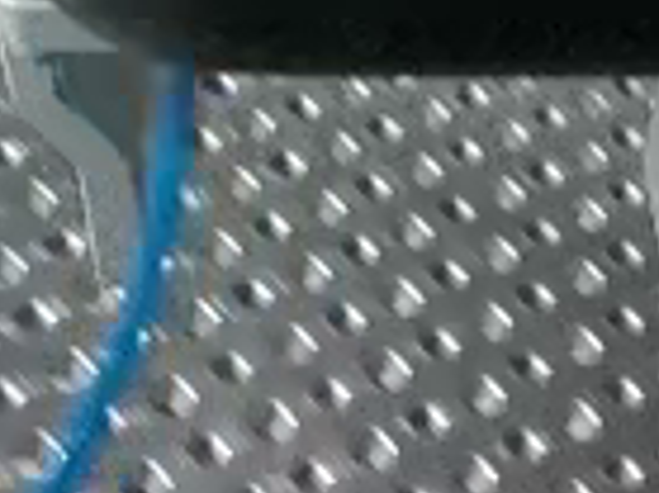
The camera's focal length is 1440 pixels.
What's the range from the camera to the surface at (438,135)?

I'd estimate 13.5 in.

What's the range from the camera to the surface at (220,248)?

I'd estimate 12.1 in.

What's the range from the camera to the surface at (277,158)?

I'd estimate 12.9 in.

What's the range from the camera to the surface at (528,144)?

I'd estimate 13.7 in.

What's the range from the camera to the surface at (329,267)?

I'd estimate 12.1 in.

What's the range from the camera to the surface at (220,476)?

I'd estimate 10.5 in.

